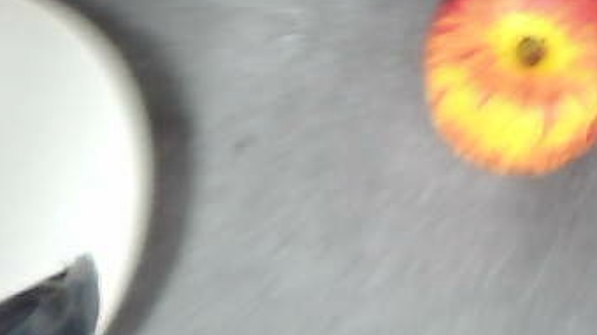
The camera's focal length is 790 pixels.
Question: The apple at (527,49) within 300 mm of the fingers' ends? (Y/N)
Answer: Y

